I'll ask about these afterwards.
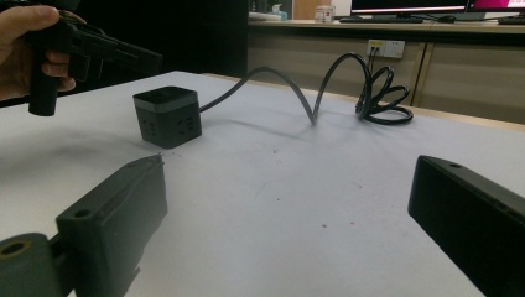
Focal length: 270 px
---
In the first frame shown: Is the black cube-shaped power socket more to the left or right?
Left
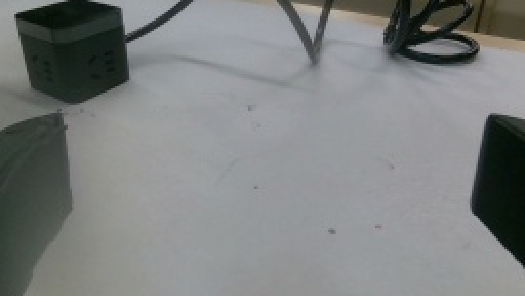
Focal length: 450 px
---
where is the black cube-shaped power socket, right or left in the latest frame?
Left
